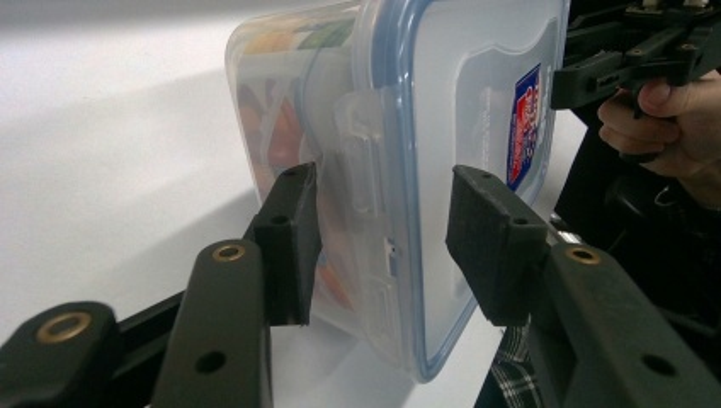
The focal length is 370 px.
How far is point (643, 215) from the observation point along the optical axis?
0.386m

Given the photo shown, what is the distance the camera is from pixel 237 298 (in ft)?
0.210

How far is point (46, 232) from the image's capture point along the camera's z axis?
126 millimetres

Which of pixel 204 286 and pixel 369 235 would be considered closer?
pixel 204 286

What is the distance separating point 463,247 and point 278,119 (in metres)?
0.075

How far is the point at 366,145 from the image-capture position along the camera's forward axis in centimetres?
9.9

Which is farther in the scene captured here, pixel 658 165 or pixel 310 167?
pixel 658 165

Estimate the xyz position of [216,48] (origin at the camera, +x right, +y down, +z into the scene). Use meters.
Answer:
(-0.085, -0.092, 0.217)

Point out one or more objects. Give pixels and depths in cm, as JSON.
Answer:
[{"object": "box", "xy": [374, 170], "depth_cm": 10.1}]

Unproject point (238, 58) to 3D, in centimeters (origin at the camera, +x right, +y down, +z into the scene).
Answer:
(-4.4, -5.3, 13.3)

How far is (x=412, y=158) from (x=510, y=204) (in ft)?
0.088

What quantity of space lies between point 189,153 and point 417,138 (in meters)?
0.116

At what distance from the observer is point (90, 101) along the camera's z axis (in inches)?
6.27

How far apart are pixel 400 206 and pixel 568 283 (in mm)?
46

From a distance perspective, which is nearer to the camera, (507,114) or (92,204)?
(92,204)

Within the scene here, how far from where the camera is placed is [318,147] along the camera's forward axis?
0.117 m

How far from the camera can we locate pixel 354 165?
105mm

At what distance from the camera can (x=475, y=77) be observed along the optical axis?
0.147m
